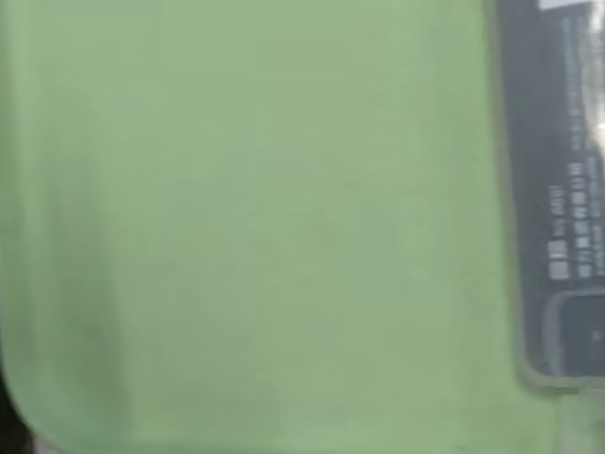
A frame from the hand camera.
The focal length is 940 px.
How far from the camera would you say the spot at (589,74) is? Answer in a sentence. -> The camera is separated from the spot at (589,74) by 199 mm.
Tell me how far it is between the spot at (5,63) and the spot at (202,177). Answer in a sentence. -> A straight line from the spot at (5,63) to the spot at (202,177) would be 82 mm long.
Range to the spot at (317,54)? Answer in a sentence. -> The spot at (317,54) lies at roughly 245 mm from the camera.
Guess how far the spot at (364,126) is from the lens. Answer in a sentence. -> In this image, the depth of the spot at (364,126) is roughly 239 mm.
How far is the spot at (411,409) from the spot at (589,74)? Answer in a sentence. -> A straight line from the spot at (411,409) to the spot at (589,74) would be 92 mm long.
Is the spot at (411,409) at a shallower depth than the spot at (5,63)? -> Yes.
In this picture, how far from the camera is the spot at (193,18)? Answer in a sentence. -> The spot at (193,18) sits 262 mm from the camera.
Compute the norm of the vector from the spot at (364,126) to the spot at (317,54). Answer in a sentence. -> The spot at (364,126) and the spot at (317,54) are 23 mm apart.
